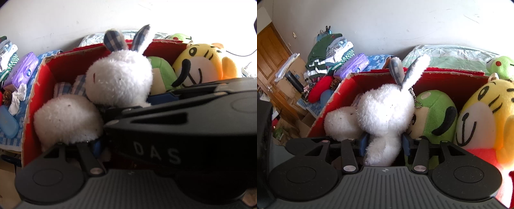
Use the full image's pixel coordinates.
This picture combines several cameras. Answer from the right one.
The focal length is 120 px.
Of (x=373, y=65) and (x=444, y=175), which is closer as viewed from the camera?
(x=444, y=175)

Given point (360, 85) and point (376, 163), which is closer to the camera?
point (376, 163)

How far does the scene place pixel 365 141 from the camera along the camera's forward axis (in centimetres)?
11.1

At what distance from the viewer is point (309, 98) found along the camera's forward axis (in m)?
0.481

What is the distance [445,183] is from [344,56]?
654 millimetres

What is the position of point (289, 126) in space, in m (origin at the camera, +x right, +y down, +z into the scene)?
(-1.696, 0.391, 1.572)

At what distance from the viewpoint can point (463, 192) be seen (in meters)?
0.033

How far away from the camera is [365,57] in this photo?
0.505 meters

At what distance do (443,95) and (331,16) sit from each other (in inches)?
32.02

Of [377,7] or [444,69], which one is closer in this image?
[444,69]

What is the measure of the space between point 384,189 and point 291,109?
2.522m

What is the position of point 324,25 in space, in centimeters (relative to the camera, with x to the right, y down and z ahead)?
(-46.0, -58.6, 65.8)

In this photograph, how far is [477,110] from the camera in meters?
0.093

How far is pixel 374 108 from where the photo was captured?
0.113 metres

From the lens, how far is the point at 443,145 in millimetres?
79

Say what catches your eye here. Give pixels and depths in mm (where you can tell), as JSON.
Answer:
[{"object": "purple tissue pack", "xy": [353, 64], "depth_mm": 473}, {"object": "red cushion", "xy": [321, 90], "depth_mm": 485}, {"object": "wooden door", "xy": [271, 61]}, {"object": "yellow tiger plush", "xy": [485, 112], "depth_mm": 82}, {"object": "green frog plush", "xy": [501, 66]}, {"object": "white plush rabbit", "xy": [385, 109], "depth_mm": 112}]

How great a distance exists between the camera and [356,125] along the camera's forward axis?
0.160 meters

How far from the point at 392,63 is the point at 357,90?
0.138 m
